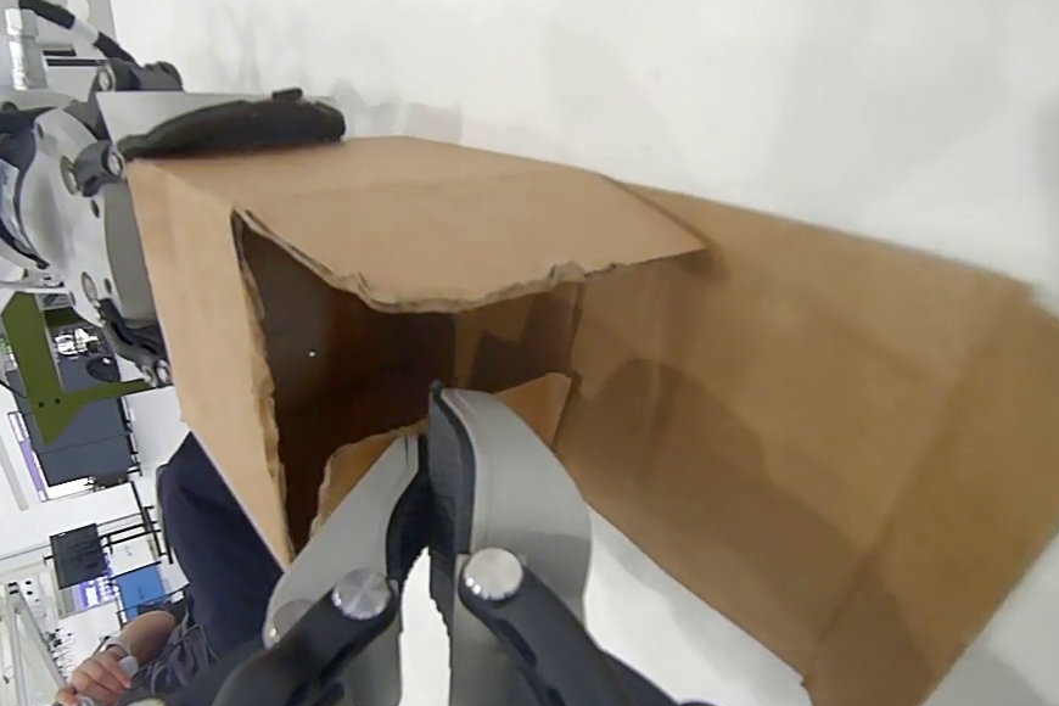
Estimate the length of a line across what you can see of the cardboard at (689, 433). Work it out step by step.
Physical size ≈ 18.0 cm
Opposite edges: (143, 243), (1038, 555)
Size in the image = √((1038 − 143)² + (555 − 243)²) = 948 px
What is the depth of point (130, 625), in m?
0.869
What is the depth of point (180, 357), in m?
0.144
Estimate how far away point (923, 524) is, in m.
0.089
